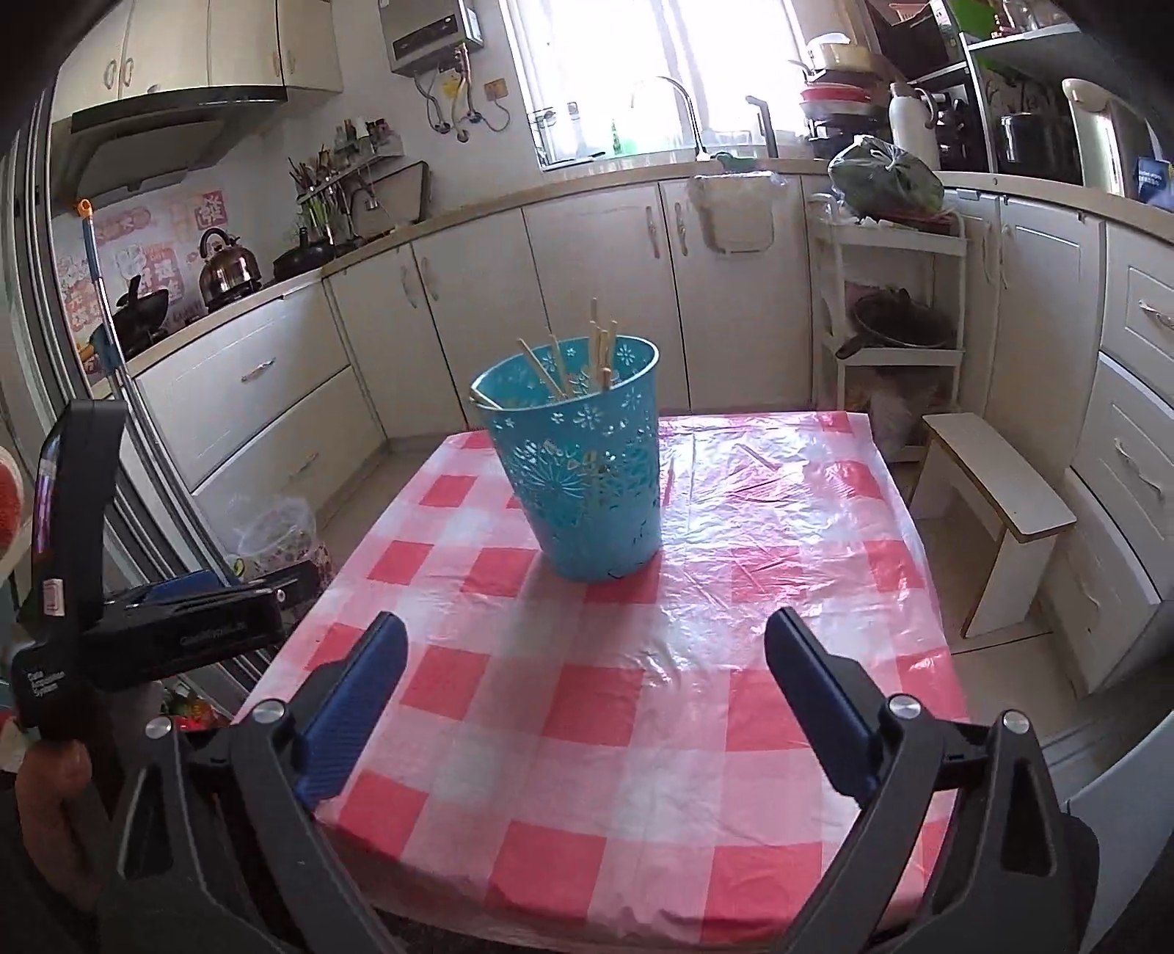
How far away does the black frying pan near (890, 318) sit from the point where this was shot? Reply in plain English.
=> Somewhere near 875 mm.
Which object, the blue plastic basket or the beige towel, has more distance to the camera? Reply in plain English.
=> The beige towel is deeper.
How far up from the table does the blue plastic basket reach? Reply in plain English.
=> It stands 151 mm high.
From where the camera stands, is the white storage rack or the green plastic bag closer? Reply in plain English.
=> Looks like the green plastic bag.
